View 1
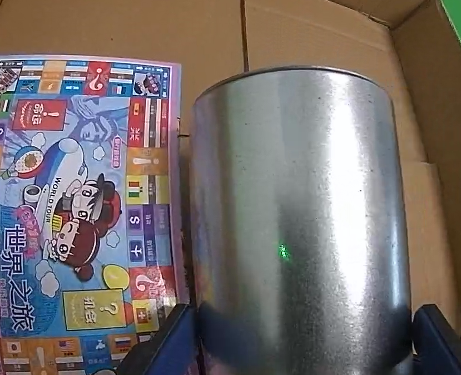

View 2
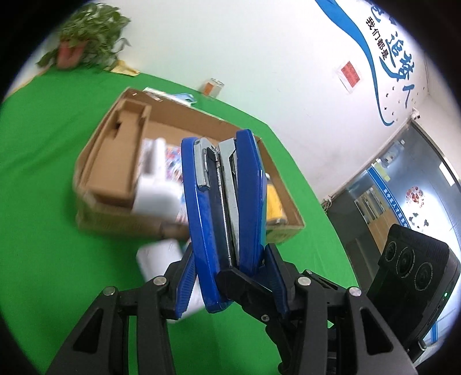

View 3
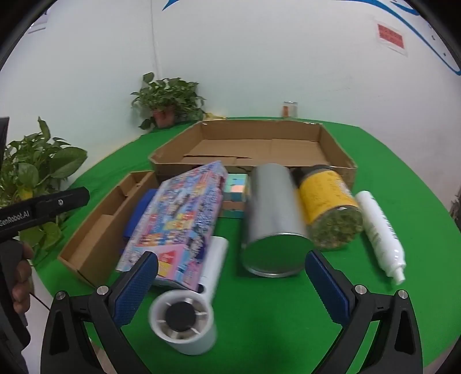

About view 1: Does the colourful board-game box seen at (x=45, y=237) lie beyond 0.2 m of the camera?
no

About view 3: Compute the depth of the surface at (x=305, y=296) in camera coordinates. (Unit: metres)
The camera is 0.195 m from the surface at (x=305, y=296).

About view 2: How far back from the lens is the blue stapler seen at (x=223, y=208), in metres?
It's roughly 0.137 m from the lens.

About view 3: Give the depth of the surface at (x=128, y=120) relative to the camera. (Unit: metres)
Its depth is about 0.887 m.

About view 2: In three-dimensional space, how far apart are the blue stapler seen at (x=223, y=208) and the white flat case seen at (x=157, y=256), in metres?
Approximately 0.133 m.

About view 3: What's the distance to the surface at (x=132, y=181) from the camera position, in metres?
That's 0.396 m.

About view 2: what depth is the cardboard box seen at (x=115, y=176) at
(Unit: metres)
Looks like 0.221 m.

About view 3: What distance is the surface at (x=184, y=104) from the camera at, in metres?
Its depth is about 0.956 m.

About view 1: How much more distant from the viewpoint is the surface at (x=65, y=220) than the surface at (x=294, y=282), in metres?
by 0.029 m

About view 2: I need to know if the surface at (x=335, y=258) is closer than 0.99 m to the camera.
yes

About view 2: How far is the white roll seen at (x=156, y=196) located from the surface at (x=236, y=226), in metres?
0.106 m or so.

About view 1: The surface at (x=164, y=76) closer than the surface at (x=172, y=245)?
no

